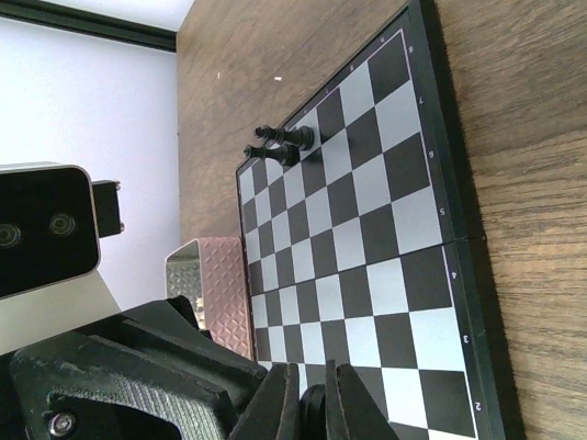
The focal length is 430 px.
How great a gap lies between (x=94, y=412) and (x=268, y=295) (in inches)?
10.55

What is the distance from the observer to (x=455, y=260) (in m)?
0.213

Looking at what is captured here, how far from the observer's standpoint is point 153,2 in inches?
29.03

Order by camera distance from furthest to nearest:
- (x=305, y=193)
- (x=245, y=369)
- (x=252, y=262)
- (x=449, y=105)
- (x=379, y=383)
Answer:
(x=252, y=262), (x=305, y=193), (x=379, y=383), (x=449, y=105), (x=245, y=369)

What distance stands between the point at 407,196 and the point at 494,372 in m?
0.102

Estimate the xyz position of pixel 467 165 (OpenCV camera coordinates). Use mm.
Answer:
(92, -29, 223)

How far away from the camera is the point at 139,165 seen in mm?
790

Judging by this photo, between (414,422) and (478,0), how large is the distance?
23.1 cm

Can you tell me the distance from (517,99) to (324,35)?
19.4 centimetres

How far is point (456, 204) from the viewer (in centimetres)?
21.5

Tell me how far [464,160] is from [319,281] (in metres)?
0.144

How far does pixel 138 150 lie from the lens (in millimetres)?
792

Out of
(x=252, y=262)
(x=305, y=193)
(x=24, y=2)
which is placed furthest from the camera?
(x=24, y=2)

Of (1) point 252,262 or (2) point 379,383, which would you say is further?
(1) point 252,262

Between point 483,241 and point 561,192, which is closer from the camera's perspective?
point 561,192

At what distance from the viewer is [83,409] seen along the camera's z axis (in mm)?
133

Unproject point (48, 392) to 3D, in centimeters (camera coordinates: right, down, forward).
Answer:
(-7.2, 5.1, 12.6)

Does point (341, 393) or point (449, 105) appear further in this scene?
point (449, 105)

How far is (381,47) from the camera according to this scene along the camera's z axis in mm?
264

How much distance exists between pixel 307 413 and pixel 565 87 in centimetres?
17.7

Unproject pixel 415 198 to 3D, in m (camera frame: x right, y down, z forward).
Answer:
(0.068, -0.012, 0.238)

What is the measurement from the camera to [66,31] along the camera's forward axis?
76.3cm

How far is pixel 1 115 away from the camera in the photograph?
70.0 cm
